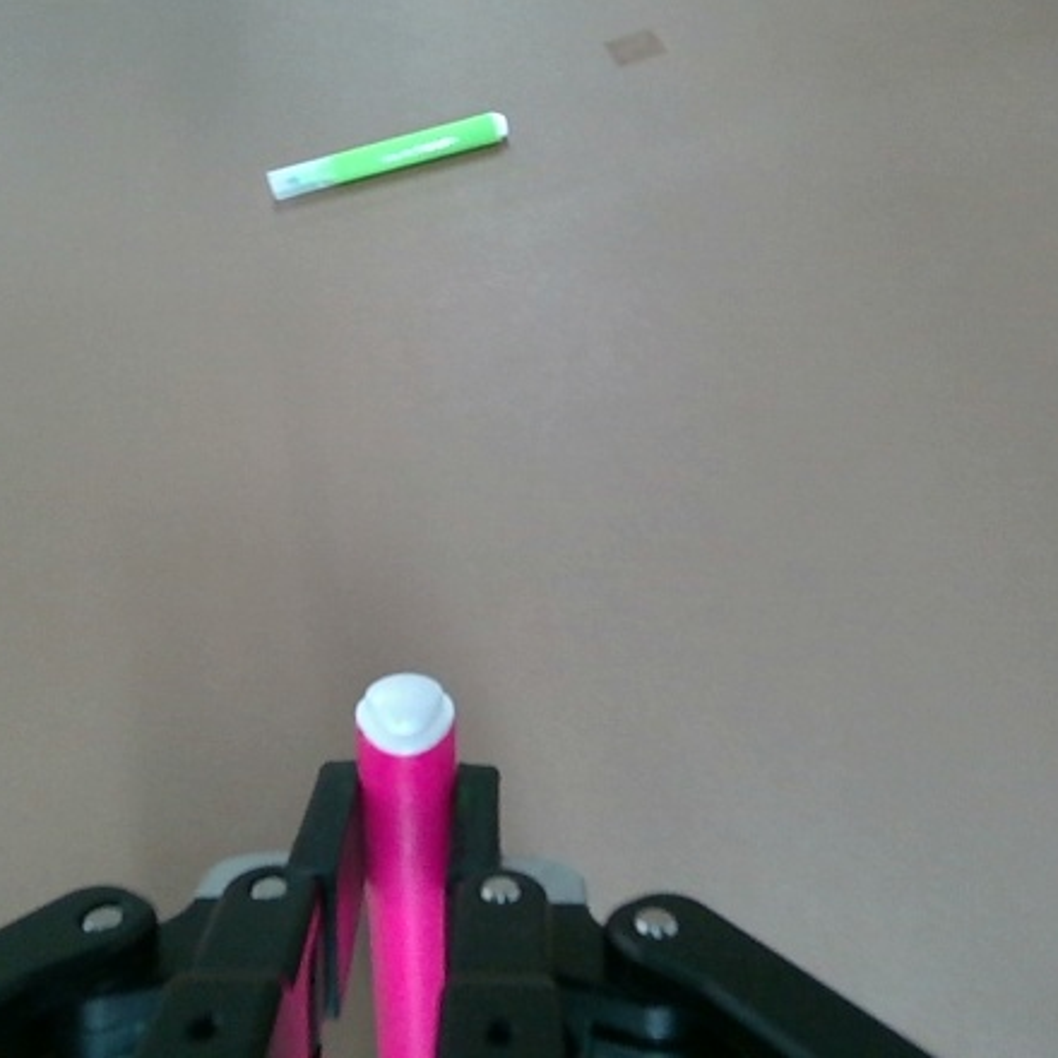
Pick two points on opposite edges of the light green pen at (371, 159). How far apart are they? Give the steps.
Real span ≈ 13.3 cm
Edge pixels: (269, 186), (506, 124)
Span in the image = √((506 - 269)² + (186 - 124)²) = 245 px
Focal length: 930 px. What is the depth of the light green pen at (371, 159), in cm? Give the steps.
Depth = focal length × real span / span in the image = 930 × 13.3 / 245 = 50.5 cm
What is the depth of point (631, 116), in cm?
50.6
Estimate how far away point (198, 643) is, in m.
0.386
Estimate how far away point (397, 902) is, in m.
0.151
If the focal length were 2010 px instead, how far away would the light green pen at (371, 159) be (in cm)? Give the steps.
Depth = focal length × real span / span in the image = 2010 × 13.3 / 245 = 109.1 cm
